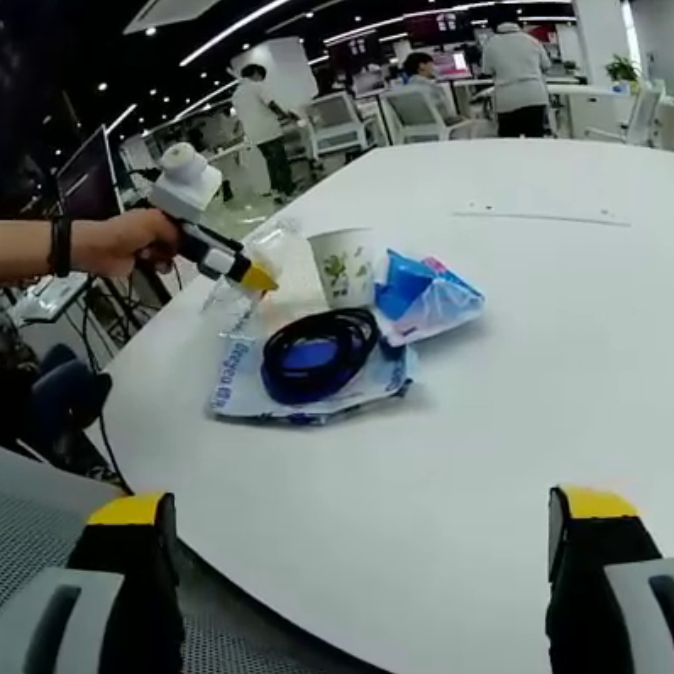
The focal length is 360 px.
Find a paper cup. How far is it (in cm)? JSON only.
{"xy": [342, 253], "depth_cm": 34.5}
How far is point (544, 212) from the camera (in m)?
0.470
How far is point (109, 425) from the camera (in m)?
0.377
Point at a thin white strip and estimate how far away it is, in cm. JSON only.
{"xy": [200, 53], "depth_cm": 371.8}
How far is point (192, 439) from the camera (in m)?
0.321
